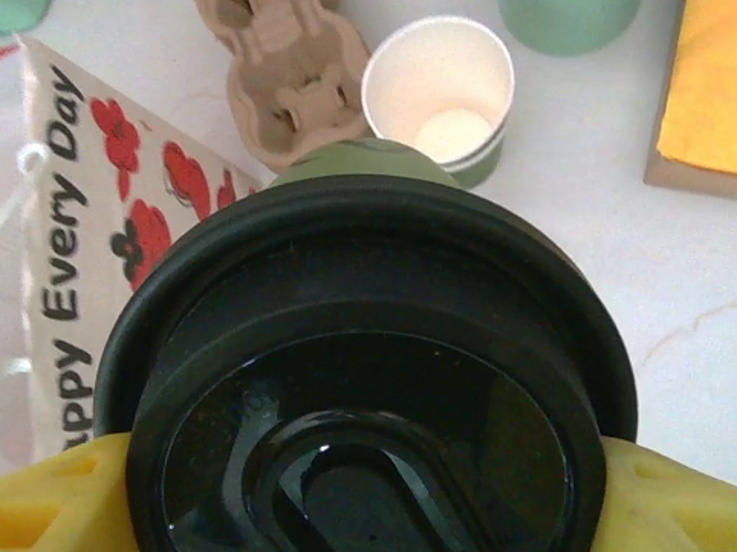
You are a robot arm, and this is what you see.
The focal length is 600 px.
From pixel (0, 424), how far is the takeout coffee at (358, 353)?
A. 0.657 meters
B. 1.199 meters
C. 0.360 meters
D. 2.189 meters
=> C
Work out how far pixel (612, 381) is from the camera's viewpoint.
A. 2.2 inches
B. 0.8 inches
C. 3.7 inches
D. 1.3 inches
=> C
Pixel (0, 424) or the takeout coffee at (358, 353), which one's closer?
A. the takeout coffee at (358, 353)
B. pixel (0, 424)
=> A
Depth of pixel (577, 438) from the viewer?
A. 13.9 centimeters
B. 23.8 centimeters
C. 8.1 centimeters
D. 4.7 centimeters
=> C
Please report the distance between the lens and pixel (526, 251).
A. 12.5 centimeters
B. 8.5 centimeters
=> B
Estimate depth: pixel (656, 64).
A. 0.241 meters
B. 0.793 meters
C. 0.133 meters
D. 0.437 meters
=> D
